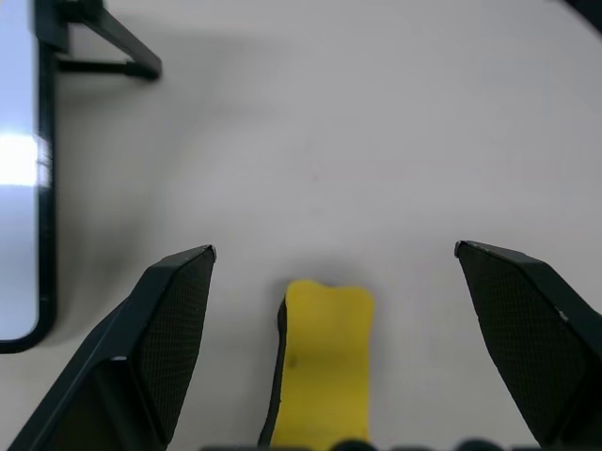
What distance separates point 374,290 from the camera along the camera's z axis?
159 millimetres

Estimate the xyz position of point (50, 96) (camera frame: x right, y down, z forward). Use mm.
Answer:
(-82, -43, 122)

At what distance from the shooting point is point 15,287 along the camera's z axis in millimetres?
118

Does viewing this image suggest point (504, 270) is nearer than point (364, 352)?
Yes

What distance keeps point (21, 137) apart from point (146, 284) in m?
0.086

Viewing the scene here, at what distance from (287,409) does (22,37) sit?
0.497ft

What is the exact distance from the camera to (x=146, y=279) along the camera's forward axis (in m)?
0.073

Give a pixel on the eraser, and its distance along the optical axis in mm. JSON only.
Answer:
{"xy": [324, 361], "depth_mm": 135}

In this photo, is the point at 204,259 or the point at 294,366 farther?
the point at 294,366

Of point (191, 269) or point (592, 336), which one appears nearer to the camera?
point (592, 336)

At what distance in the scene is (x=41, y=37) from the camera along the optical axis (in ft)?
0.395

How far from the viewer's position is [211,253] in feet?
0.335

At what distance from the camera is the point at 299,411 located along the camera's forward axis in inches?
4.95

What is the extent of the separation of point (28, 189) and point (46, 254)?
22 millimetres

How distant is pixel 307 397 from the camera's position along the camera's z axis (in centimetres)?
12.8

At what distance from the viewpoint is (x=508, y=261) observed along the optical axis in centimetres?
7.9

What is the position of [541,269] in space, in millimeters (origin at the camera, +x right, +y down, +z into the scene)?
(50, 9, 75)

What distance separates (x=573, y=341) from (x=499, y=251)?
0.030 metres
